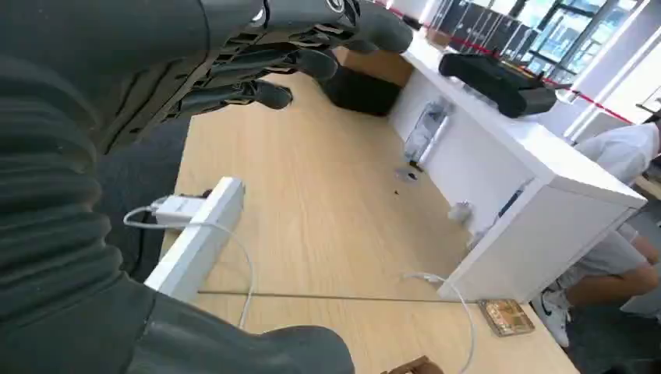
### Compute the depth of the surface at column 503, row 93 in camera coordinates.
The depth is 52.9 centimetres.

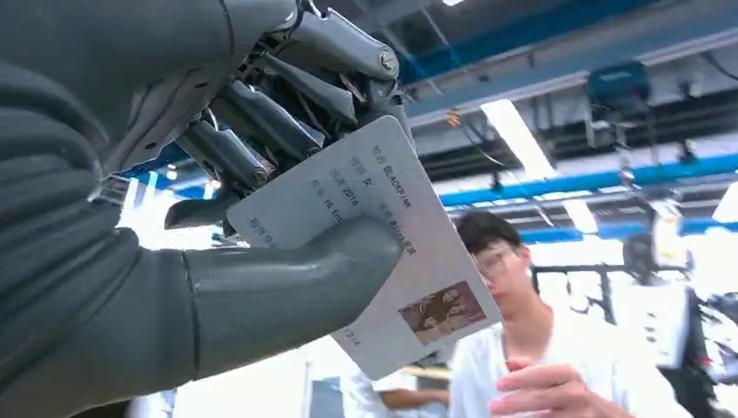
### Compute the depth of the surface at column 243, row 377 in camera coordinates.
The depth is 60.0 centimetres.

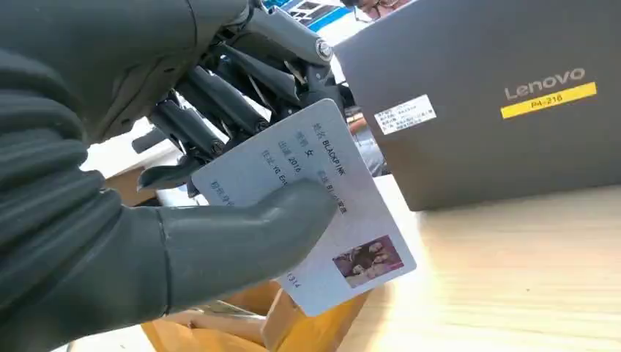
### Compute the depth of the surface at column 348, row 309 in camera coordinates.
The depth is 30.7 centimetres.

